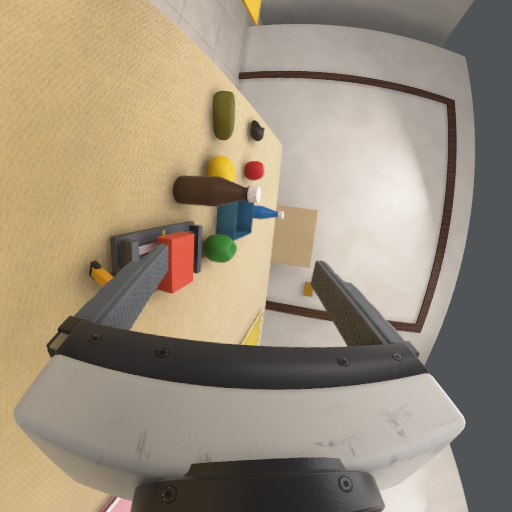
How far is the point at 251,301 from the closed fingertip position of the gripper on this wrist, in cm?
99.3

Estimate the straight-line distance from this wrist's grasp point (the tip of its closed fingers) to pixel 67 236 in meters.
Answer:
0.211

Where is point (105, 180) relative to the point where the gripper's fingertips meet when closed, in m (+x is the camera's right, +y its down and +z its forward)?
(-0.185, -0.107, 0.056)

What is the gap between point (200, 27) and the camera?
1.274 meters

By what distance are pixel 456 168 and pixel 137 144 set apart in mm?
2807

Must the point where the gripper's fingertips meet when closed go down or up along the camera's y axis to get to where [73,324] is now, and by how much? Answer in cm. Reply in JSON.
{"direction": "down", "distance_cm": 2.0}

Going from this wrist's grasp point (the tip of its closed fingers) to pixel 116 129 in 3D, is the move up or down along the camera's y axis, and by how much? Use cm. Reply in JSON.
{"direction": "up", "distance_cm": 17.9}

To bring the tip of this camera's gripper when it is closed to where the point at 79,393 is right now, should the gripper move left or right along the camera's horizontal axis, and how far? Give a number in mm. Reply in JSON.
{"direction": "left", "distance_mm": 32}

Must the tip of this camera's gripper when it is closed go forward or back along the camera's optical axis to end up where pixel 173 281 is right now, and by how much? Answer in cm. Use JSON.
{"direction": "forward", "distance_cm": 16.0}

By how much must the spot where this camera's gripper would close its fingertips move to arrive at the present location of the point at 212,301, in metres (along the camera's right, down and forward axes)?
(-0.116, 0.125, 0.486)

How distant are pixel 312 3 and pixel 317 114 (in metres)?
1.839

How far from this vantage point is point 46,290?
0.650 ft

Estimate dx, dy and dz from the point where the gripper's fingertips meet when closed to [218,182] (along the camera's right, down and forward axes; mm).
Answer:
(-52, -134, 190)

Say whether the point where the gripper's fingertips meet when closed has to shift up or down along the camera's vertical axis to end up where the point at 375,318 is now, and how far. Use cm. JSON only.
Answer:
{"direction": "down", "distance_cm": 2.7}

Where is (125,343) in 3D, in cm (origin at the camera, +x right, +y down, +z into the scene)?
(-4.1, 2.8, 6.6)

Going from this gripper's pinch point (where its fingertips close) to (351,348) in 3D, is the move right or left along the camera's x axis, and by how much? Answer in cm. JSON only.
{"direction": "right", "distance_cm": 4.7}

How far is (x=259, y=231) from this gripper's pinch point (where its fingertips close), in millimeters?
914

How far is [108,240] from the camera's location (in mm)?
290

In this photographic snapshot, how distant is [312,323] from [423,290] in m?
1.310

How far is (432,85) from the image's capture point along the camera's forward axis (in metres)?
1.631
